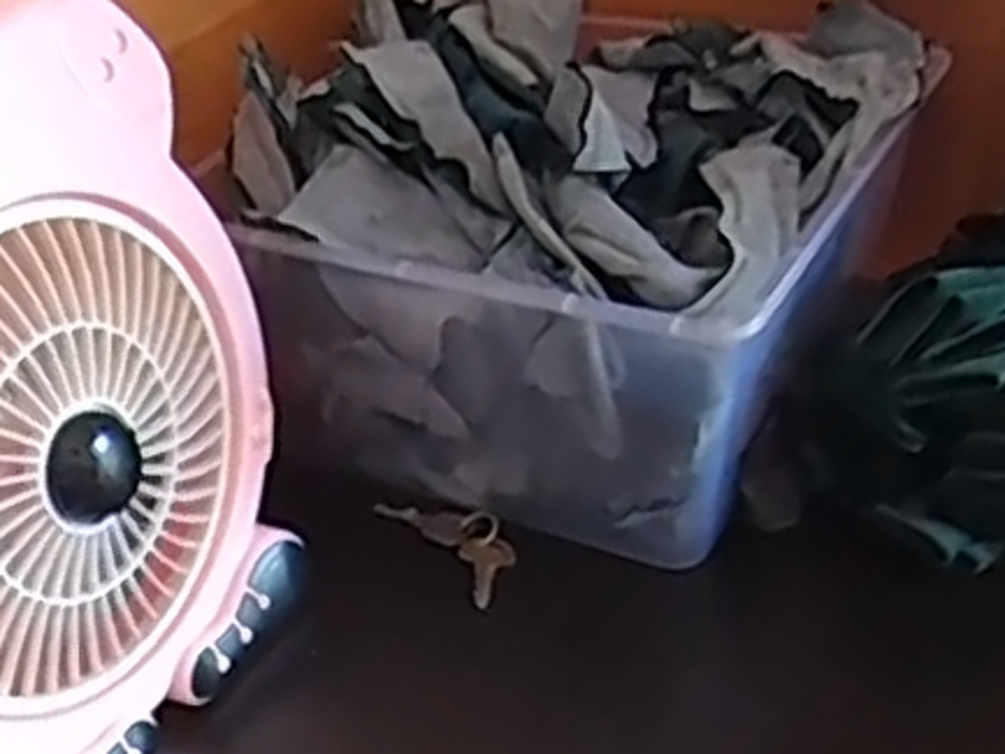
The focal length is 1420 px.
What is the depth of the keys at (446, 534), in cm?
67.6
